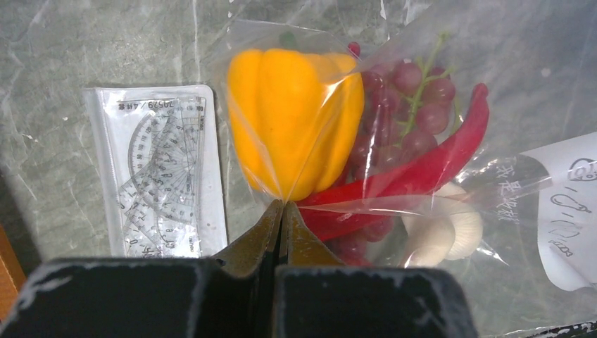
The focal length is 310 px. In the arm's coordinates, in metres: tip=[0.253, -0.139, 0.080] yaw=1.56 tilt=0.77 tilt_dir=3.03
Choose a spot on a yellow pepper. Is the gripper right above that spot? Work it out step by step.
Yellow pepper: pixel (295, 98)
Where the gripper would land: (279, 182)
Gap right in the image ≈ 0.004 m
Gap up in the image ≈ 0.051 m
Image right, in the arm's axes = (cos(yaw), sin(yaw)) = (cos(1.56), sin(1.56)) = (0.011, 1.000)
Image up, in the arm's axes = (-sin(yaw), cos(yaw)) = (-1.000, 0.011)
Move = gap right × image right + gap up × image up = 0.004 × (0.011, 1.000) + 0.051 × (-1.000, 0.011) = (-0.051, 0.005) m
New position = tip + move = (0.253, -0.139) + (-0.051, 0.005) = (0.202, -0.134) m
Distance to move = √((-0.051)² + 0.005²) = 0.051 m
Lined up (within 0.02 m)? 0.051 ≥ 0.02, so no
